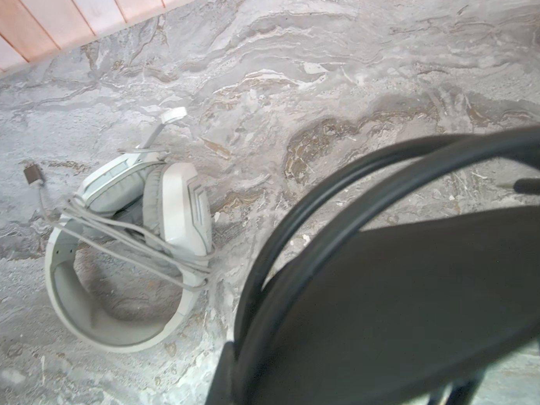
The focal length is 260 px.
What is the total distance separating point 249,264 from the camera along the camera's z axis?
320mm

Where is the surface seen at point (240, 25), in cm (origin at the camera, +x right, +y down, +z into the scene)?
(-5.2, -27.3, 43.4)

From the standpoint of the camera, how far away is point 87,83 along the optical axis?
1.345ft

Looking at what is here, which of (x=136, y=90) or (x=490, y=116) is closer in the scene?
(x=490, y=116)

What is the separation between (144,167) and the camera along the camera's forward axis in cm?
26.5

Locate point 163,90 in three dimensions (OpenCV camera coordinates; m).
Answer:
(-0.170, -0.166, 0.400)

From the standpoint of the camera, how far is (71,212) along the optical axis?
259 millimetres

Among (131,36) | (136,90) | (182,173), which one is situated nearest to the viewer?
(182,173)

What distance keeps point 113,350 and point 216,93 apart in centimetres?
33.9

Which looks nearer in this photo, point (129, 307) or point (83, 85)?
point (129, 307)

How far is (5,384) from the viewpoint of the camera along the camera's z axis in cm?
28.1

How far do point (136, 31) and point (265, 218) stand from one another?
15.30 inches

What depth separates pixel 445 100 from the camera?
382 mm

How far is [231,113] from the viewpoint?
0.385 meters

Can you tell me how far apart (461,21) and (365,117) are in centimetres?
21.0

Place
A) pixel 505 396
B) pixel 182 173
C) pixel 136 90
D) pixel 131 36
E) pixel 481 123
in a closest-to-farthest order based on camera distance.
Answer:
pixel 182 173 → pixel 505 396 → pixel 481 123 → pixel 136 90 → pixel 131 36

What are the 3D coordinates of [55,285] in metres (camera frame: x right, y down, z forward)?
(-0.238, 0.086, 0.264)

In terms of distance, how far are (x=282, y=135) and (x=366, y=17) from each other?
232 millimetres

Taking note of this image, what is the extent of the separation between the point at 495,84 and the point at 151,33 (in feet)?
1.716

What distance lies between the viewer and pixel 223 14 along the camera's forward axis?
44.3 centimetres

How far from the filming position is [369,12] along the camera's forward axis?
0.433m

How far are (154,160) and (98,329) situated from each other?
0.179 metres

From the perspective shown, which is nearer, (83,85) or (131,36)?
(83,85)
